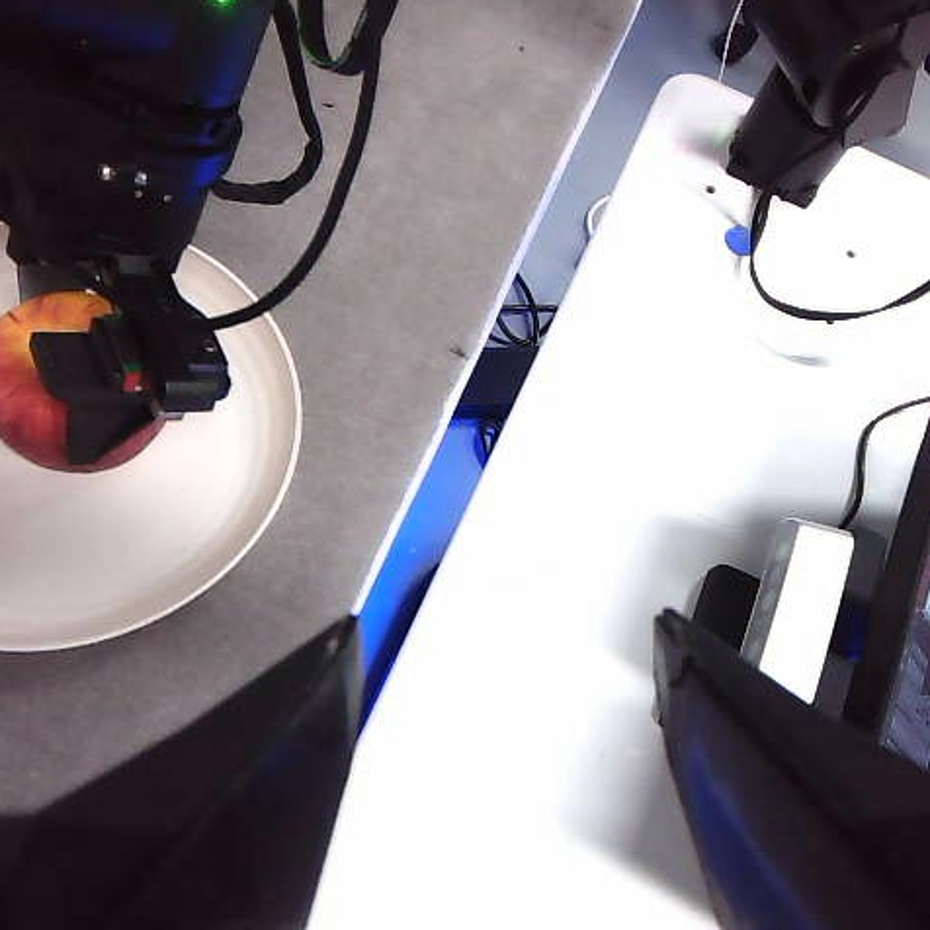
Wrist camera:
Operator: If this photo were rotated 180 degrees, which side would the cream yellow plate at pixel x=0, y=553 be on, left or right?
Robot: right
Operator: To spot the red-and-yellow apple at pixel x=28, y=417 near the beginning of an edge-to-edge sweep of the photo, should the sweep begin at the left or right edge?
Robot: left
